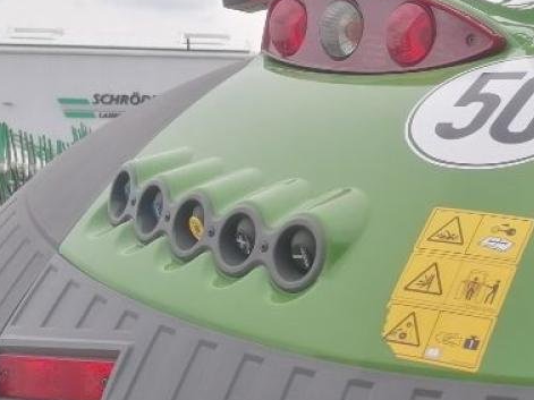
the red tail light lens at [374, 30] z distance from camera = 202cm.
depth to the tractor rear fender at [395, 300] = 171cm.
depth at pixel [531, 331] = 164cm.
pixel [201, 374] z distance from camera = 176cm.
